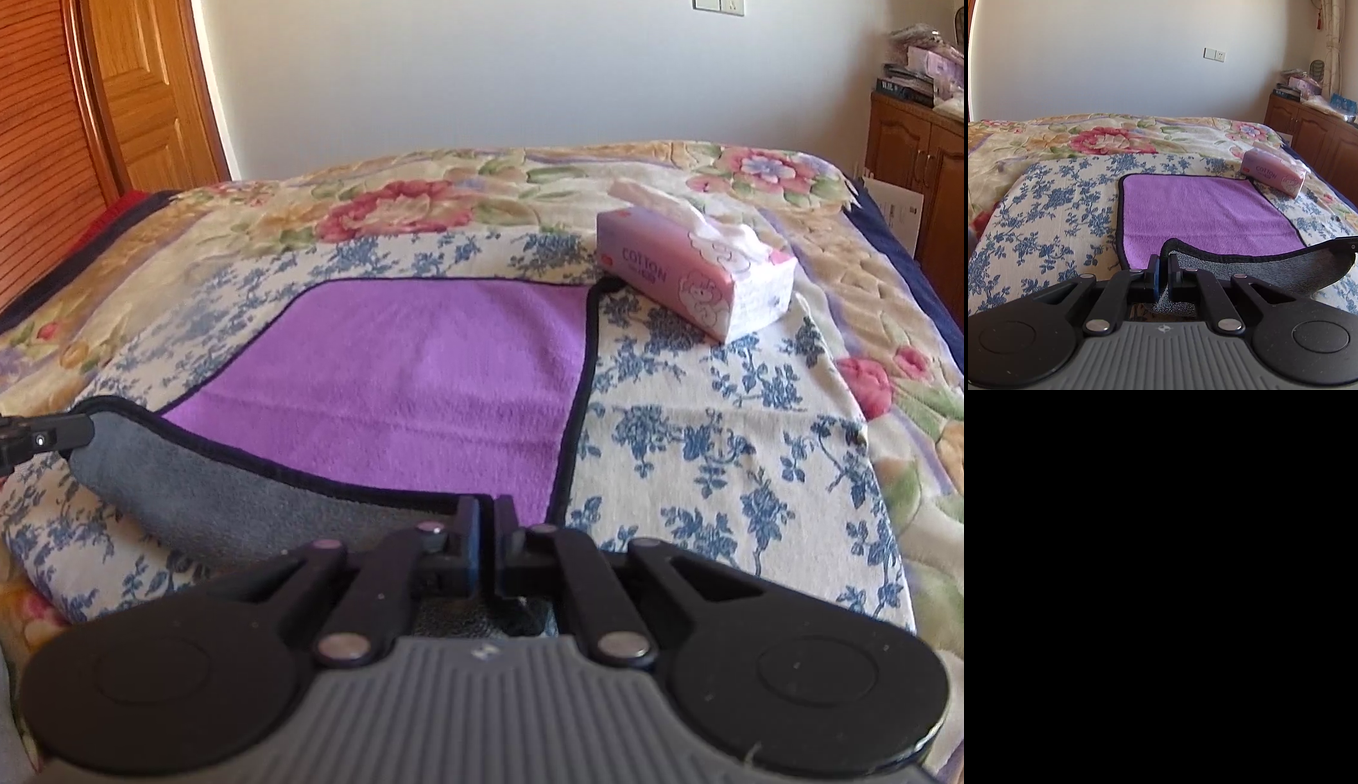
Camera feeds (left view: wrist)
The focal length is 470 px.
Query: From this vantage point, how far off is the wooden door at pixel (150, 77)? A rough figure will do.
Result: 1160 mm.
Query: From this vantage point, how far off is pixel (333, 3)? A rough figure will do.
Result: 1220 mm.
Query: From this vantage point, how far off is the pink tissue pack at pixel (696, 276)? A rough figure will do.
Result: 309 mm.
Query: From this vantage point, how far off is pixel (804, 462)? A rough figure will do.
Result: 226 mm.
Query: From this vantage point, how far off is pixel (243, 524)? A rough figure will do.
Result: 183 mm.
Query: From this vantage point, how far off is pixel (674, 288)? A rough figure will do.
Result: 337 mm.
